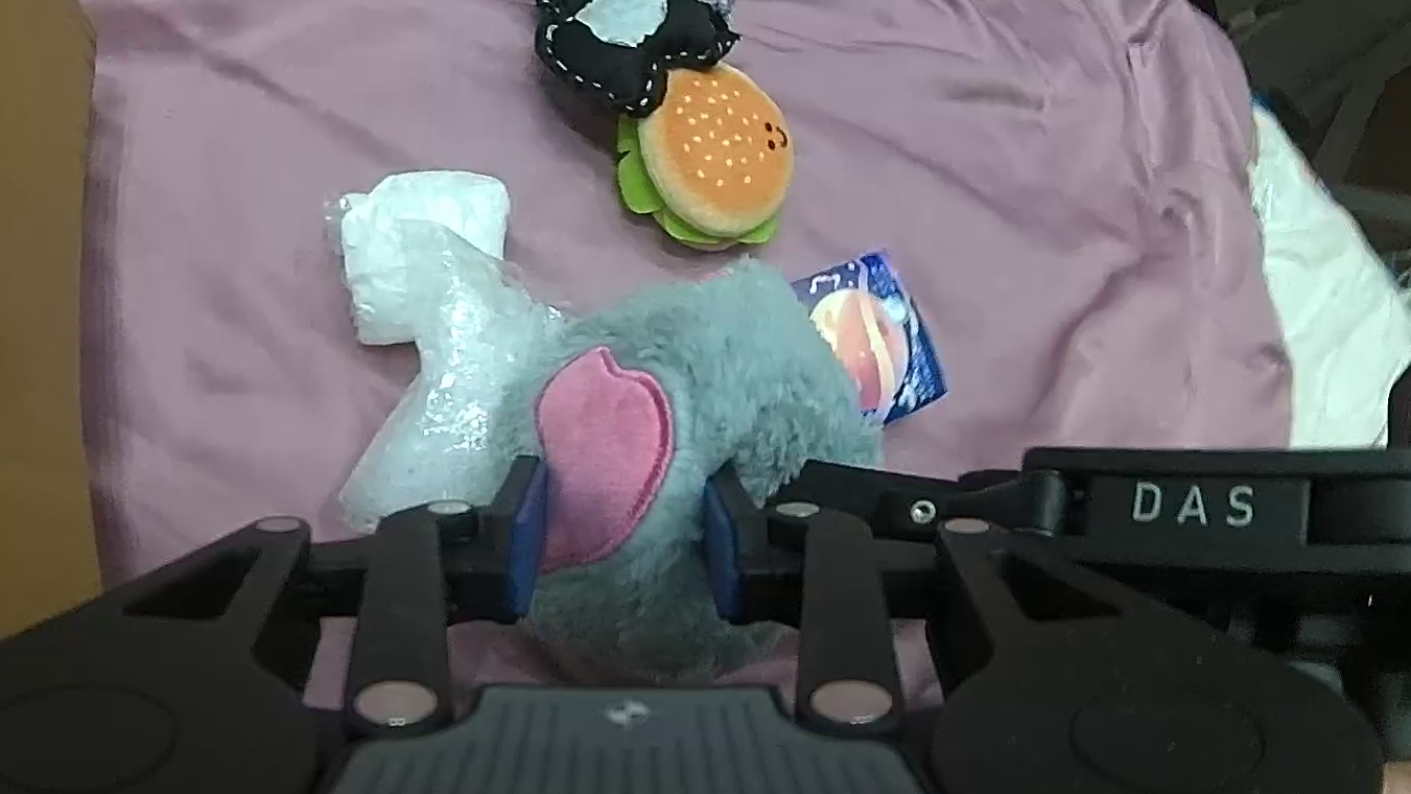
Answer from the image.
Is the width of the burger plush located at 718,169 small enough for fingers that open to 70 millimetres? Answer yes or no.
Yes

Hey, the place where the black patch plush located at 624,33 is: how would the grey plush toy located at 718,368 have to move to get there, in the camera's left/right, up/down and forward/back?
18 millimetres left / 89 millimetres up / 76 millimetres forward

Relative to the grey plush toy, is the burger plush located at 718,169 up or down in the image?
Up

To be at the grey plush toy, must the burger plush located at 718,169 go farther from the camera or closer to it?
Closer

